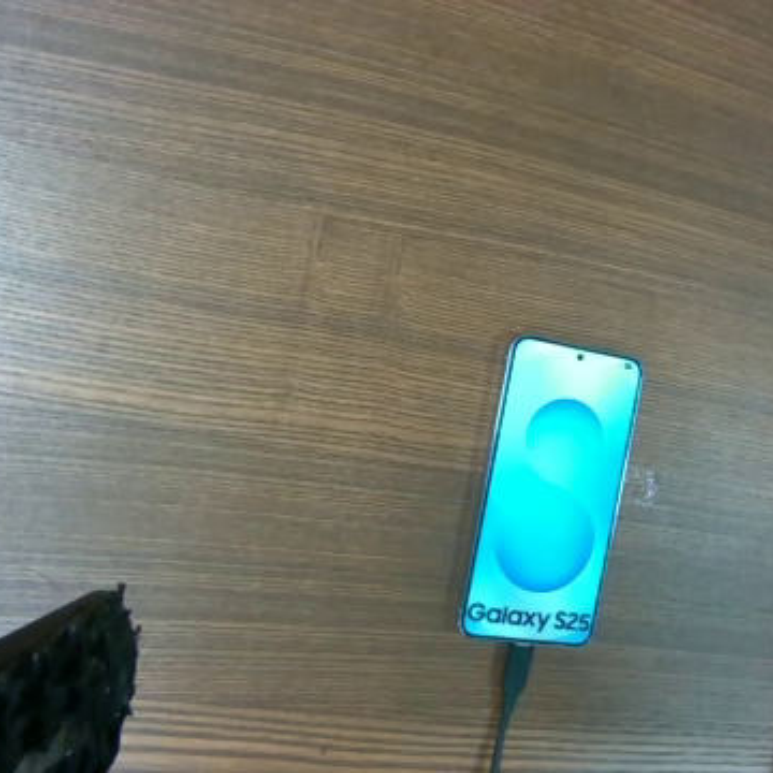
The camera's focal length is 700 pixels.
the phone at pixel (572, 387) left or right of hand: Right
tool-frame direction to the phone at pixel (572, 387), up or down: Down
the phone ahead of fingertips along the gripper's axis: 23.5 cm
